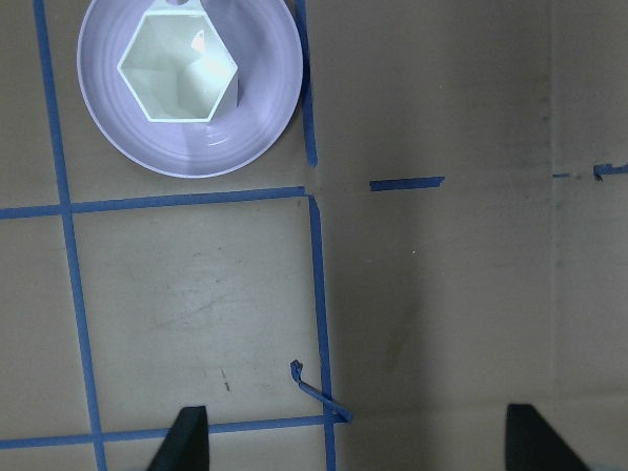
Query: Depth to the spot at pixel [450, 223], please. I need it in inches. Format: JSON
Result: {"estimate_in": 19}
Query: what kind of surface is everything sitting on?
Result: A flat brown, cardboard-like surface marked with strips of blue tape.
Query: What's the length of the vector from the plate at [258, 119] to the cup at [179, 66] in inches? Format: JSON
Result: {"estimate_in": 3}
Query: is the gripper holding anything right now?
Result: no, nothing
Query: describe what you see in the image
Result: A pale green hexagonal cup sits on a round lavender plate, on a brown surface marked out with blue tape, with dark gripper tips at the bottom edge.
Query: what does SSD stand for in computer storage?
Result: solid-state drive
